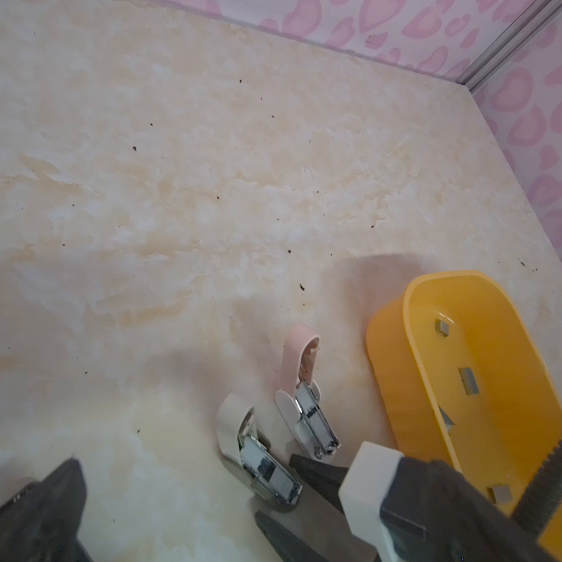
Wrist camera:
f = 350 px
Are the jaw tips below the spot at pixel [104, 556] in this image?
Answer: no
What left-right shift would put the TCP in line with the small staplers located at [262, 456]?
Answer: right 0.011 m
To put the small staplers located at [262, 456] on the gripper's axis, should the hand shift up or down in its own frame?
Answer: down
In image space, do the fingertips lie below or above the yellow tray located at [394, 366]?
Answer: below
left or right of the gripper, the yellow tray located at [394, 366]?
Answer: right
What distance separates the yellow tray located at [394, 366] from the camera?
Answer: 0.302 m
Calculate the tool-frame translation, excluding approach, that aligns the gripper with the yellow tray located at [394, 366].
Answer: right 0.126 m, down 0.111 m
